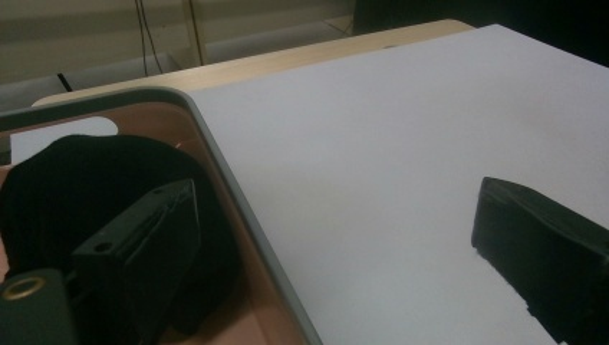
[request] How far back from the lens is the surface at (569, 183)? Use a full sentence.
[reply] From the viewpoint of this photo, the surface at (569, 183) is 30.4 centimeters away.
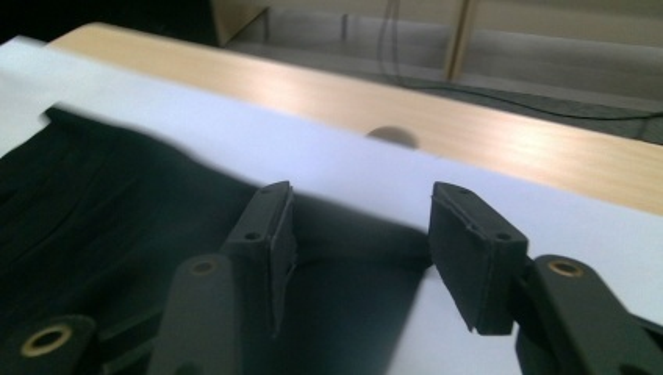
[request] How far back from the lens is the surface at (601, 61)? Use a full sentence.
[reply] From the viewpoint of this photo, the surface at (601, 61) is 143.9 centimeters away.
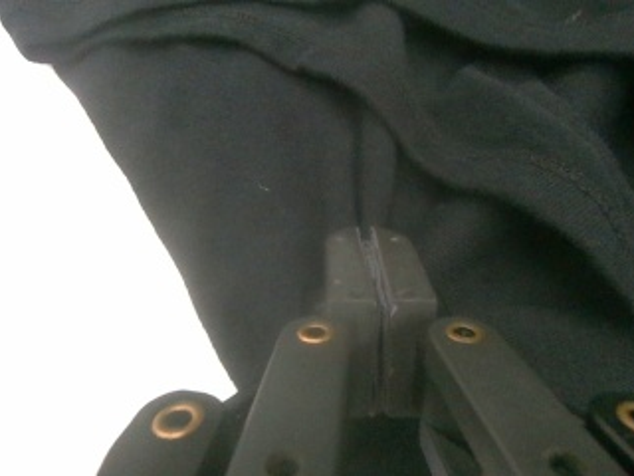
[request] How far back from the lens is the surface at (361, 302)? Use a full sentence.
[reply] From the viewpoint of this photo, the surface at (361, 302) is 7.7 centimeters away.
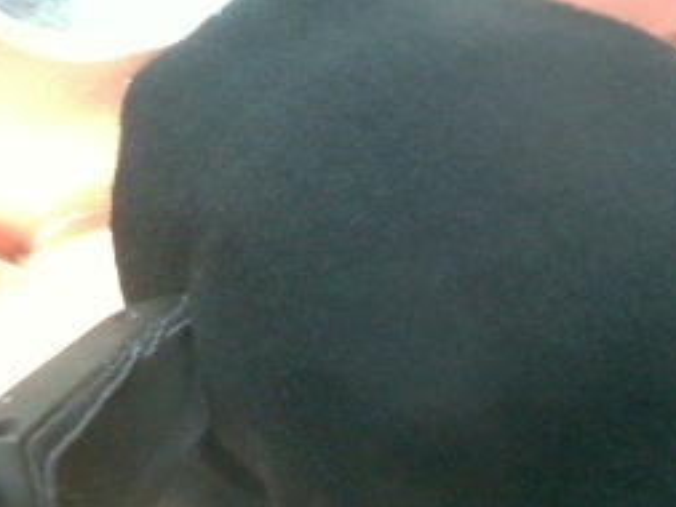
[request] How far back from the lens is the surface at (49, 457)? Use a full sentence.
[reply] From the viewpoint of this photo, the surface at (49, 457) is 6.5 centimeters away.
